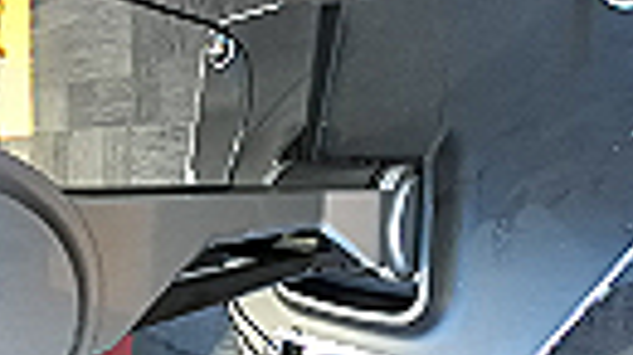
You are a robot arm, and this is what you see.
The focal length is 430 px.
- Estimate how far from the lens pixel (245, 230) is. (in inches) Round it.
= 11
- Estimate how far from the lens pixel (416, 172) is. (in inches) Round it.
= 18
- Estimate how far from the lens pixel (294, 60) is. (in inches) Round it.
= 25
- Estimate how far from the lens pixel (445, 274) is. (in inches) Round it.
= 18
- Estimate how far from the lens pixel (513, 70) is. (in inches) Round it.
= 18
